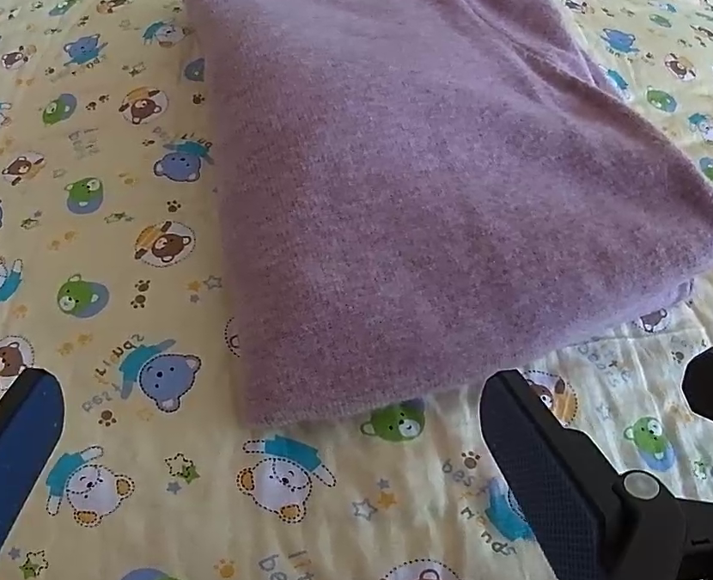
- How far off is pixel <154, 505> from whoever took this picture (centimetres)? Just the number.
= 17.8
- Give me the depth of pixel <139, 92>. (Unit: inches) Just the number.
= 12.1
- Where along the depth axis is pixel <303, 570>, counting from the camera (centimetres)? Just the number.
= 16.8
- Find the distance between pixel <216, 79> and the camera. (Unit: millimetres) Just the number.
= 233
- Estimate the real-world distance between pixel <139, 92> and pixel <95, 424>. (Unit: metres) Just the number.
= 0.221
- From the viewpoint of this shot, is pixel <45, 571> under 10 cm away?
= nope
